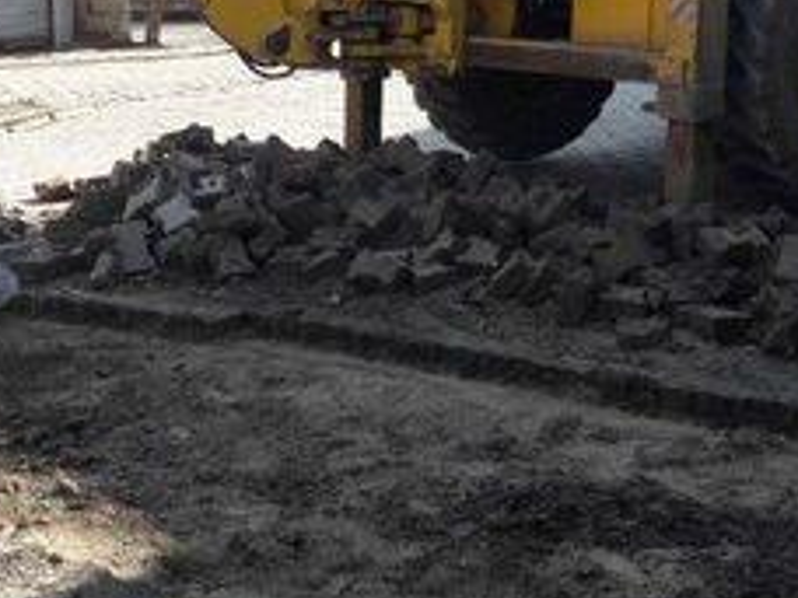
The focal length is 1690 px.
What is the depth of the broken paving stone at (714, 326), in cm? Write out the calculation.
Opposite edges: (676, 316), (750, 331)
Physical size ~ 25.2 cm
Apparent size = sqrt((750 - 676)**2 + (331 - 316)**2) = 76 px
Distance from the camera = focal length * physical size / apparent size = 1690 * 25.2 / 76 = 560.4 cm
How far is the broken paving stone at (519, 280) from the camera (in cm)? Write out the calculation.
Opposite edges: (488, 278), (546, 278)
Physical size ~ 21.0 cm
Apparent size = 546 - 488 = 58 px
Distance from the camera = focal length * physical size / apparent size = 1690 * 21.0 / 58 = 611.9 cm
